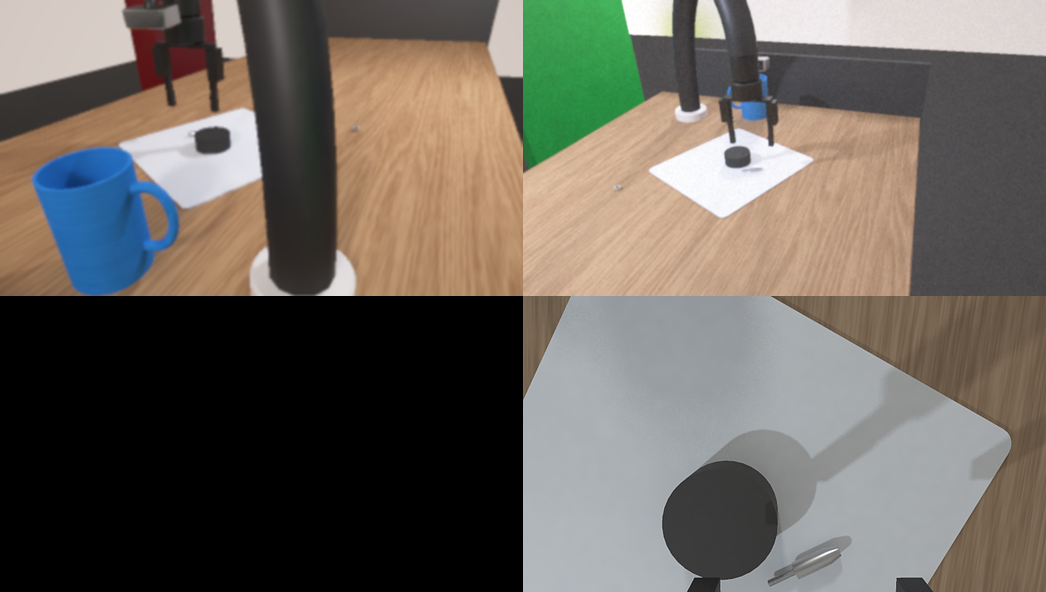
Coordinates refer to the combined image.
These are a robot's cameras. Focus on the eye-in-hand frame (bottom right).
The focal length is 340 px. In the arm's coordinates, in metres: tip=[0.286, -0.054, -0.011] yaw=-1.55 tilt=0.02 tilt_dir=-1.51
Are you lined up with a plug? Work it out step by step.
Plug: pixel (809, 564)
Going straight down, the gripper lands at: (799, 536)
Gap right in the picture: about 0.005 m
Gap up in the picture: about -0.013 m
Picture right, in the arm's axes = (cos(yaw), sin(yaw)) = (cos(-1.55), sin(-1.55)) = (0.021, -1.000)
Picture up, in the arm's axes = (-sin(yaw), cos(yaw)) = (1.000, 0.021)
Move = gap right * picture right + gap up * picture up = 0.005 * (0.021, -1.000) + (-0.013) * (1.000, 0.021) = (-0.013, -0.005) m
New position = tip + move = (0.286, -0.054) + (-0.013, -0.005) = (0.273, -0.059) m
Length of the move = sqrt((-0.013)^2 + (-0.005)^2) = 0.014 m
Lined up (within 0.02 m)? 0.014 < 0.02, so yes
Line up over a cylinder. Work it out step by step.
Cylinder: pixel (721, 520)
Going straight down, the gripper lands at: (799, 536)
Gap right in the picture: about -0.042 m
Gap up in the picture: about 0.019 m
Picture right, in the arm's axes = (cos(yaw), sin(yaw)) = (cos(-1.55), sin(-1.55)) = (0.021, -1.000)
Picture up, in the arm's axes = (-sin(yaw), cos(yaw)) = (1.000, 0.021)
Move = gap right * picture right + gap up * picture up = -0.042 * (0.021, -1.000) + 0.019 * (1.000, 0.021) = (0.018, 0.042) m
New position = tip + move = (0.286, -0.054) + (0.018, 0.042) = (0.304, -0.012) m
Length of the move = sqrt(0.018^2 + 0.042^2) = 0.046 m
Lined up already (within 0.02 m)? 0.046 >= 0.02, so no
